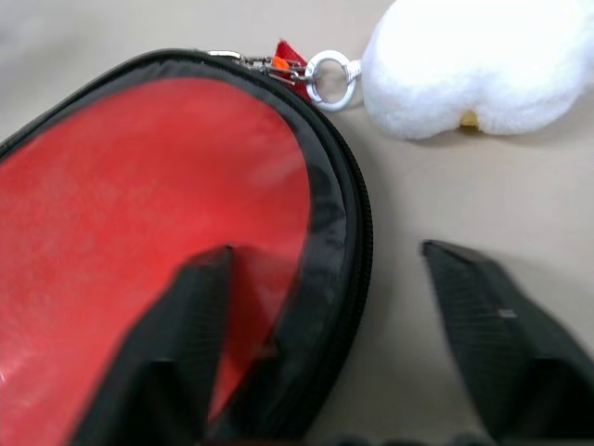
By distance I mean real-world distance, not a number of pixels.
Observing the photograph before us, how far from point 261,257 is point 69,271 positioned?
7.1cm

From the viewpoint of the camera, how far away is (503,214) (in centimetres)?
11.8

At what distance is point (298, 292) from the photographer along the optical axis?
9.6 cm

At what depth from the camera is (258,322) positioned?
9.6 centimetres

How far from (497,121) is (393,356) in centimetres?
8.1

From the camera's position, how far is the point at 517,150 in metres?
0.126

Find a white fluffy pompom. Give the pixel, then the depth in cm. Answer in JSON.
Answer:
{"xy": [463, 64], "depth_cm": 10.5}

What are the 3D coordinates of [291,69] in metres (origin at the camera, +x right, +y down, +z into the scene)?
(-0.001, -0.068, 0.162)

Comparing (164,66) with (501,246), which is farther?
(164,66)

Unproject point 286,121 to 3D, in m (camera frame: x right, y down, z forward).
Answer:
(-0.002, -0.036, 0.129)

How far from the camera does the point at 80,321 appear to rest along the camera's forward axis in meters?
0.114

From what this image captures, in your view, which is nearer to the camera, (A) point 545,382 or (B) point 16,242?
(A) point 545,382

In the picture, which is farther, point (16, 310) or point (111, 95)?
point (111, 95)

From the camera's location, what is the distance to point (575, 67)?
10.0cm

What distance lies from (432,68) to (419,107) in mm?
13

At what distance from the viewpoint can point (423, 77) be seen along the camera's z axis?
111mm

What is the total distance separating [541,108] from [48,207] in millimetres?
178

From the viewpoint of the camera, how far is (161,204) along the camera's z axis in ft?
0.414
